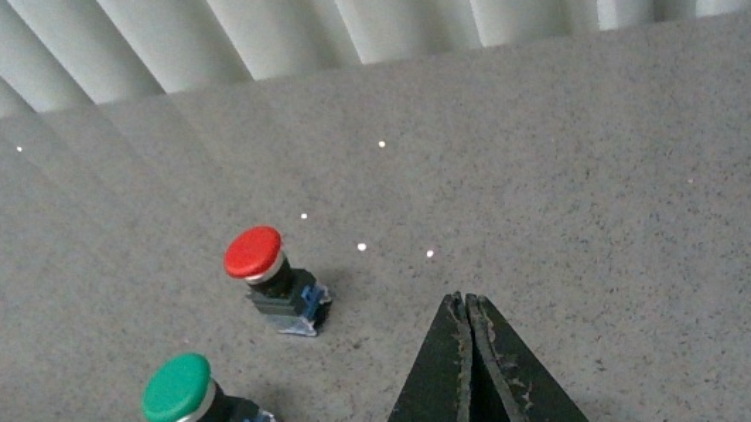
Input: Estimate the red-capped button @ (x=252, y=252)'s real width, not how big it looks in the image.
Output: In reality, the red-capped button @ (x=252, y=252) is 3.7 centimeters wide.
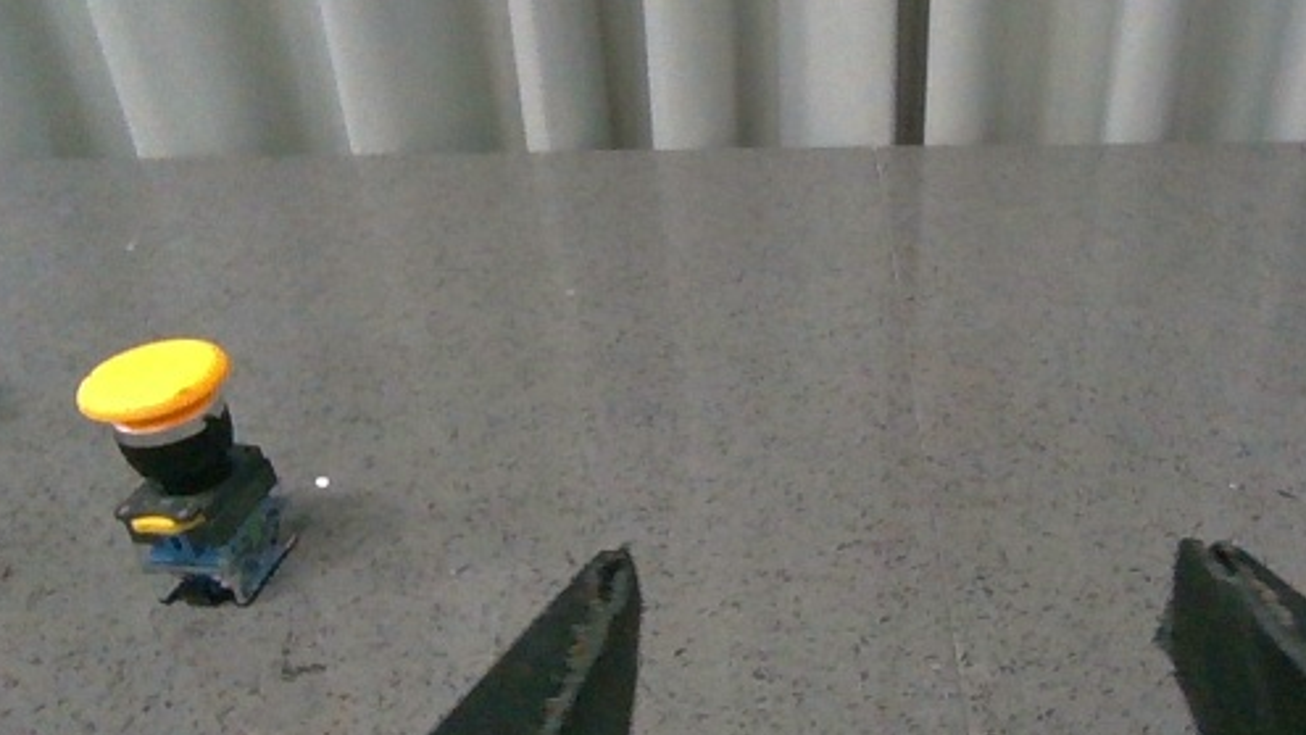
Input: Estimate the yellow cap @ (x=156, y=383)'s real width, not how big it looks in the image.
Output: In reality, the yellow cap @ (x=156, y=383) is 3.7 centimeters wide.
